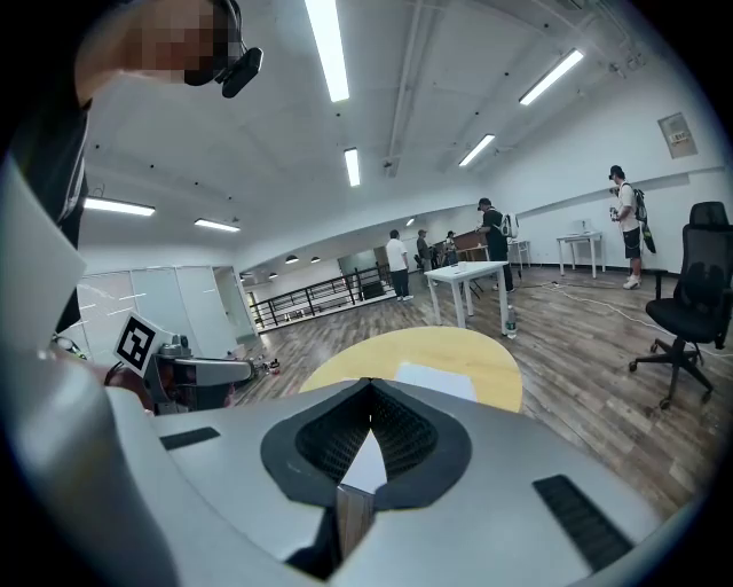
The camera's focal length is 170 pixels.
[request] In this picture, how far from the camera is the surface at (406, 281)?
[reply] 406.0 centimetres
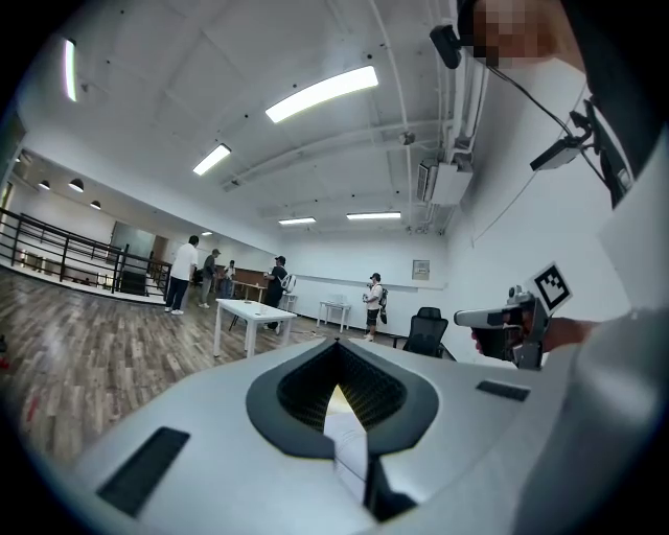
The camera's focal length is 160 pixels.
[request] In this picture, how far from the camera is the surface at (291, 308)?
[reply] 548.2 centimetres
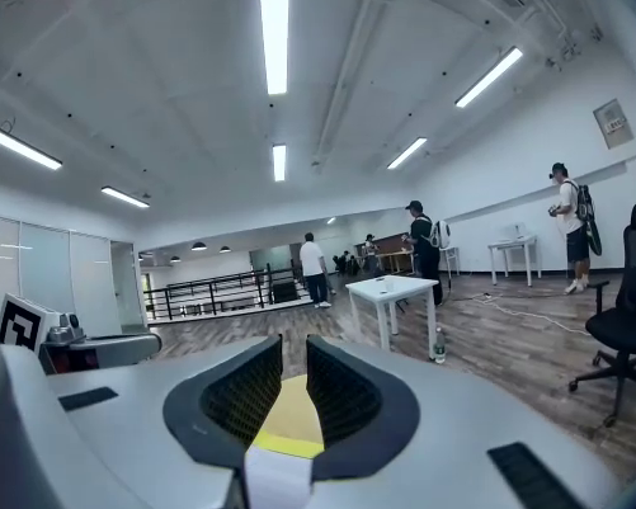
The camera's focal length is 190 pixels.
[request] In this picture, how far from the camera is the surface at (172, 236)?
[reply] 411.6 centimetres
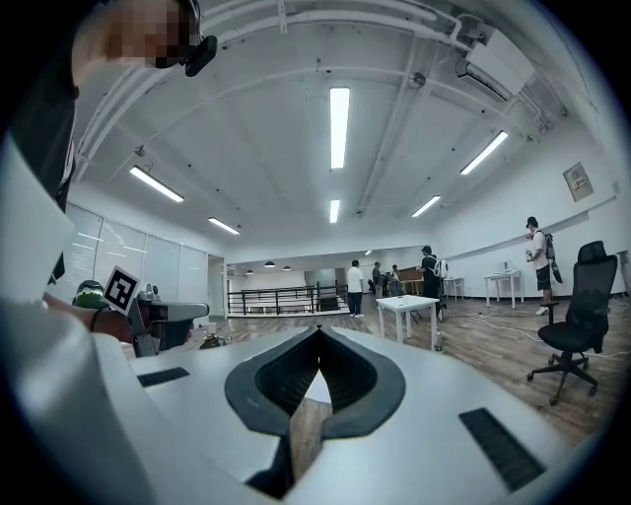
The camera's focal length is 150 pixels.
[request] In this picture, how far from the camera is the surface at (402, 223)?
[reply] 525.5 centimetres
